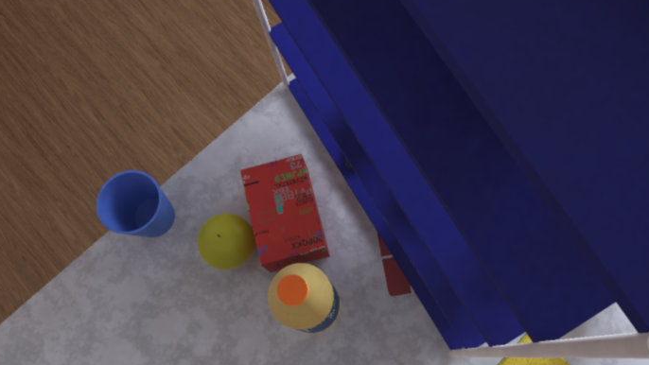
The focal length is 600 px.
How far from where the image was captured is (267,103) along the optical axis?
0.85m

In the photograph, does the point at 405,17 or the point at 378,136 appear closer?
the point at 405,17

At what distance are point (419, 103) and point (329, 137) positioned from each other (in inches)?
18.19

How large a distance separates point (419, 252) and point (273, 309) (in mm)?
164

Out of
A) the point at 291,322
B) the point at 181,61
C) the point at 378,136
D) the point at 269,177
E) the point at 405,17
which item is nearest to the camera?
the point at 405,17

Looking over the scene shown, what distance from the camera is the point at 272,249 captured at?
0.73m

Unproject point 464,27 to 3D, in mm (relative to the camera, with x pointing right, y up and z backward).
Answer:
(50, 55, -213)

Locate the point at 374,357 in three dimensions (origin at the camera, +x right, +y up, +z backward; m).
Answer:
(0.062, -0.217, -0.744)

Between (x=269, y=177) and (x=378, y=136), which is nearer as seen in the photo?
(x=378, y=136)

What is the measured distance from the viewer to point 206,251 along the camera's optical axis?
74.1cm

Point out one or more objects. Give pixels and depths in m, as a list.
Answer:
- box [284,213]: 0.738 m
- cup [134,205]: 0.816 m
- bottle [304,298]: 0.589 m

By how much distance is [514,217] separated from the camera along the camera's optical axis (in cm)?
33.5

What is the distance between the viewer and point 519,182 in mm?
340

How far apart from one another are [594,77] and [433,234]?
28.9 centimetres

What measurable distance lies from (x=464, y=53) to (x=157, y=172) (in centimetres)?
169.6

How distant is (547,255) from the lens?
1.074 feet

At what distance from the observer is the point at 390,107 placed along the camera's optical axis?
36.1cm

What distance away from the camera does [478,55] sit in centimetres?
20.9
